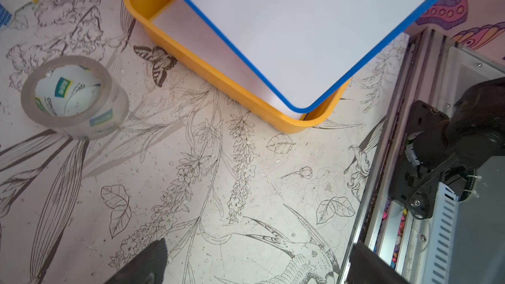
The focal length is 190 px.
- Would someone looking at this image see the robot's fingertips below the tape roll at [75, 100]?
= yes
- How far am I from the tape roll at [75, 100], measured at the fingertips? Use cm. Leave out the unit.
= 36.6
